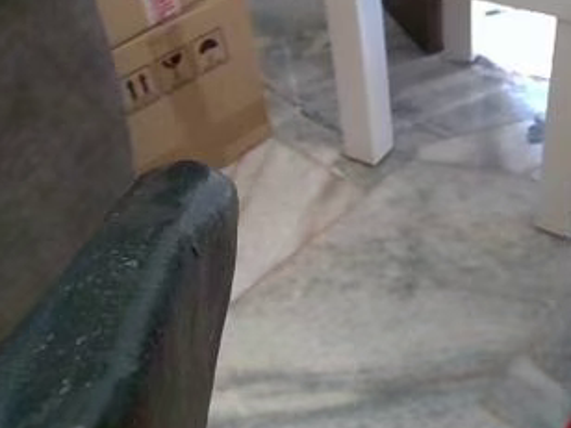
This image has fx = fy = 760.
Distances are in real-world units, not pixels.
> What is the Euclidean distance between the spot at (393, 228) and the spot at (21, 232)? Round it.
Estimated: 18 inches.
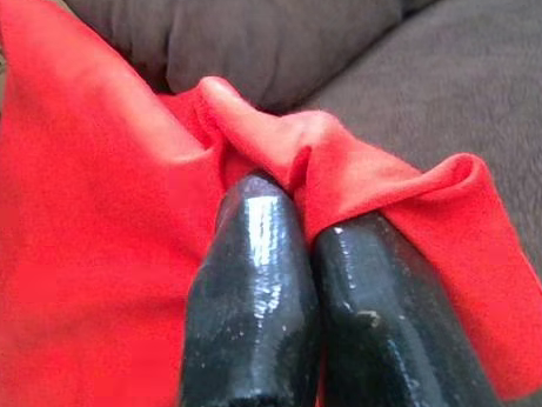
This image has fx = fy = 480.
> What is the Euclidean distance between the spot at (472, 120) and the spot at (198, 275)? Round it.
Estimated: 8 inches.
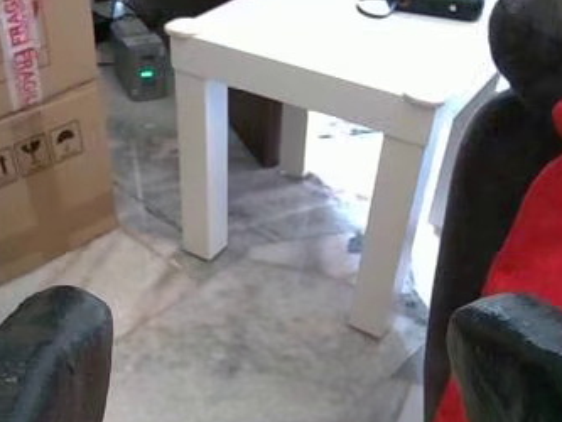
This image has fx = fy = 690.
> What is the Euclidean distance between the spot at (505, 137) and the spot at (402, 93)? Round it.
Estimated: 12 inches.
